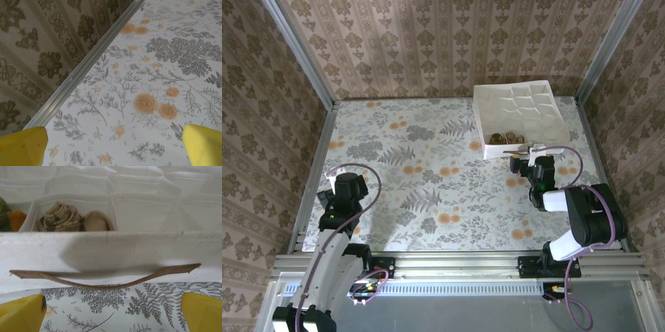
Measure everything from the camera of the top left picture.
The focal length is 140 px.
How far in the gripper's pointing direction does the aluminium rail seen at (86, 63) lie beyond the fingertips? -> 24.2 cm
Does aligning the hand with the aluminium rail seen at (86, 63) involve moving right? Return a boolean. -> false
